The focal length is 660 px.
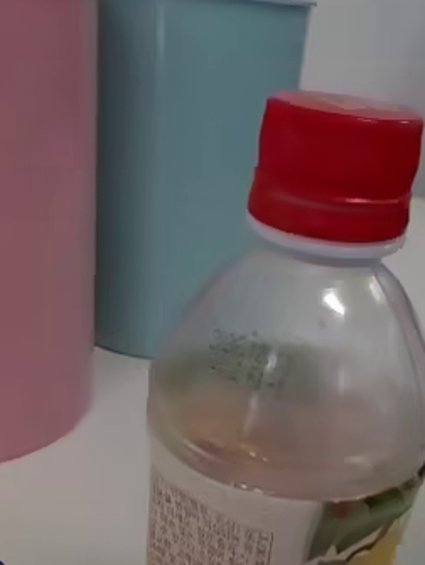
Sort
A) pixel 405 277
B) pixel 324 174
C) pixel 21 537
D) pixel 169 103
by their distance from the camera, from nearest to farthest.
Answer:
pixel 324 174 < pixel 21 537 < pixel 169 103 < pixel 405 277

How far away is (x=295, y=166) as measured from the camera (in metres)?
0.121

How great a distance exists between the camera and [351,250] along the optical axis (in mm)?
123

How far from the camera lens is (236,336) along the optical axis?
0.128 m

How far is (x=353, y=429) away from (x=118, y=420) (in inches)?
10.98

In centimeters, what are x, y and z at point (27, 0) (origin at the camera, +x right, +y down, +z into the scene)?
(-6.9, -10.4, 27.2)

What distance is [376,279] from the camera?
0.427ft

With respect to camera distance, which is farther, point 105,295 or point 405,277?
point 405,277

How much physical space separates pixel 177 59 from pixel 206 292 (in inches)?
10.48

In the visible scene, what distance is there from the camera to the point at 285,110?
4.76 inches

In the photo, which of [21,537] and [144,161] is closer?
[21,537]

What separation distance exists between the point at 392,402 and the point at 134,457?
0.251 metres

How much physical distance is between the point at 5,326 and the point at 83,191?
0.247ft

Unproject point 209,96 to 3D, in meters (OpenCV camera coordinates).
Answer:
(-0.001, -0.101, 0.388)

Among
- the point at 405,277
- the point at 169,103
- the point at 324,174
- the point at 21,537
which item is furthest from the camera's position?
the point at 405,277

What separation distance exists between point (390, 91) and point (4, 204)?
2.508ft

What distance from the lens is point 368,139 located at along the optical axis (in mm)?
116

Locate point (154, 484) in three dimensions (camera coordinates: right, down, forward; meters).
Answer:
(-0.013, 0.046, 0.148)

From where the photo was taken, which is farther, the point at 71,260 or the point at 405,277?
the point at 405,277

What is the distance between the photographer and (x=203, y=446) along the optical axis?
129mm

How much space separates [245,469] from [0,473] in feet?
0.808

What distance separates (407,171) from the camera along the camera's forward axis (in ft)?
0.400

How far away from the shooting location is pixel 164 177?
1.322 ft
